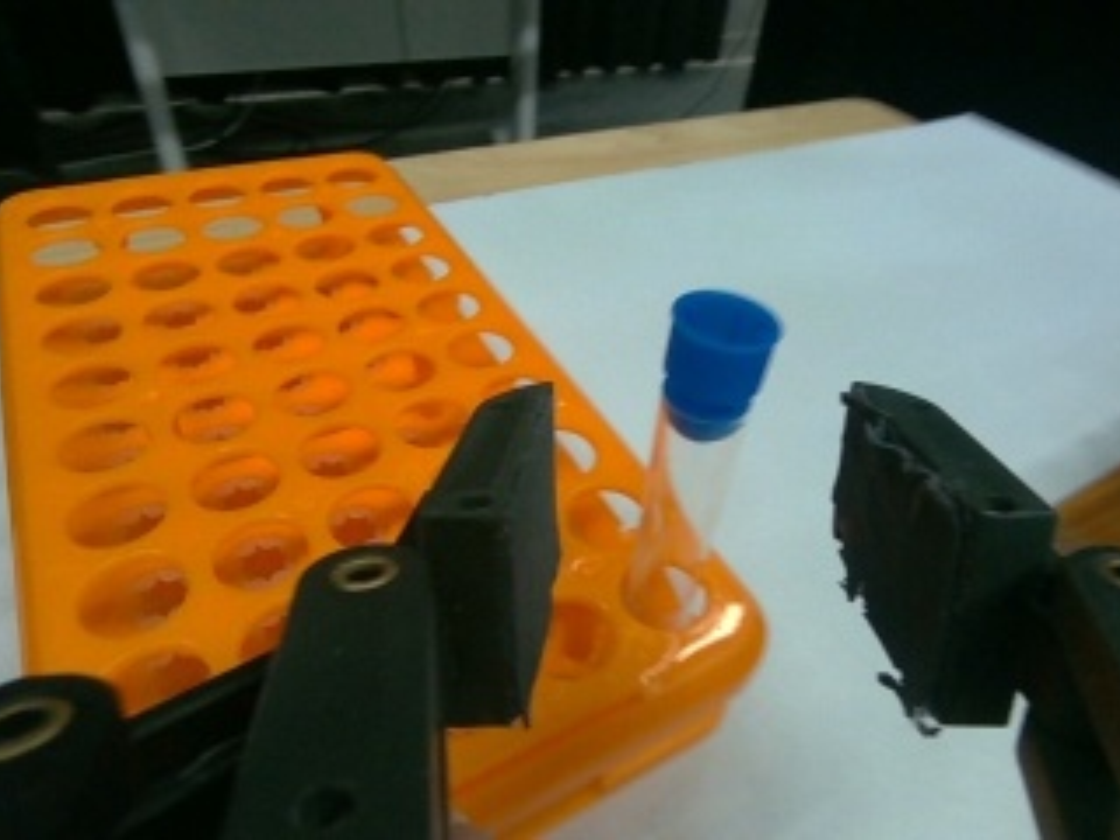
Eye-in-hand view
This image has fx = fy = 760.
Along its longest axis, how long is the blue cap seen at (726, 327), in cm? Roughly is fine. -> The estimate for the length of the blue cap seen at (726, 327) is 2 cm.
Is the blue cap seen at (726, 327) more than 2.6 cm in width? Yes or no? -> No
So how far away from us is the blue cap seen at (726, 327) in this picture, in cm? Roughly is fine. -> The blue cap seen at (726, 327) is at a depth of 11 cm.
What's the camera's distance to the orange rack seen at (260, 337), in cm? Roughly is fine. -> In camera coordinates, the orange rack seen at (260, 337) has a depth of 20 cm.
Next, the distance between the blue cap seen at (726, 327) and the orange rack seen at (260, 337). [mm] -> Straight-line distance, the blue cap seen at (726, 327) to the orange rack seen at (260, 337): 145 mm.
